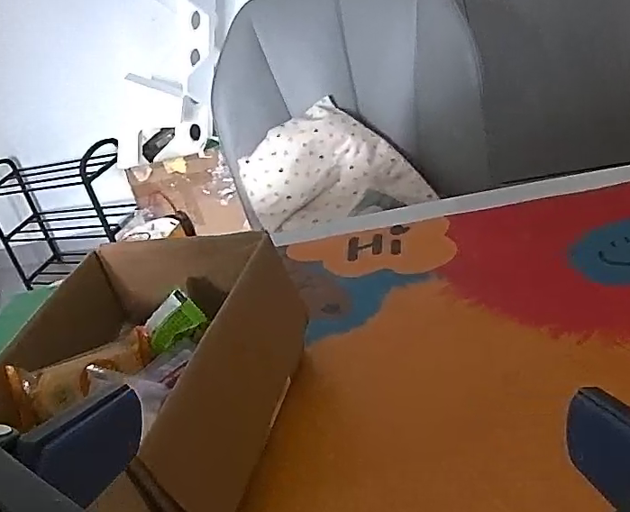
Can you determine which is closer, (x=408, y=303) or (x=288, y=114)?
(x=408, y=303)

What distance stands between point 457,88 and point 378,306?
2.097ft

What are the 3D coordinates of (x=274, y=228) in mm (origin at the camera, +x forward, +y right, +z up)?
(1132, -68, 46)

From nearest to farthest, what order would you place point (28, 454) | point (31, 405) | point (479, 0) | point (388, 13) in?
1. point (28, 454)
2. point (31, 405)
3. point (388, 13)
4. point (479, 0)

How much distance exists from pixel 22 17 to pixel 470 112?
1837 mm

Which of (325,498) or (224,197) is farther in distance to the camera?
(224,197)

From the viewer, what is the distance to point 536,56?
195.9cm

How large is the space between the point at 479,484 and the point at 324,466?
9.8 cm

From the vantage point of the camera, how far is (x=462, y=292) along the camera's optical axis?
1.693 feet

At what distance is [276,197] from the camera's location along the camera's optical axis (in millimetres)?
1112

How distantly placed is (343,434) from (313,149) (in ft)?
2.45

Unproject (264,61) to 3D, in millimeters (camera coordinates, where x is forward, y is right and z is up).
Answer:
(1181, -93, 350)

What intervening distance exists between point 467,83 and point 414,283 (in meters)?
0.60

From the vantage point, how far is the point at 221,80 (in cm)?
116.7

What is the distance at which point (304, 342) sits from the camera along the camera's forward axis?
520 millimetres

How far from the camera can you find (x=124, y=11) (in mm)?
2097

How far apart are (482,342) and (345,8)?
861mm

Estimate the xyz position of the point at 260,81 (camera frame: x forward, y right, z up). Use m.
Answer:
(1.180, -0.099, 0.312)

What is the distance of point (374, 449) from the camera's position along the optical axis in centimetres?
40.3

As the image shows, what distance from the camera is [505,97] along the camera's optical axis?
205.3 centimetres

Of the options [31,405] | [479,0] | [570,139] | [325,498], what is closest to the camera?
[325,498]

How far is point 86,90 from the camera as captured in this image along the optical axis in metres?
2.28

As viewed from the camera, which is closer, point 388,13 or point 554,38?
point 388,13
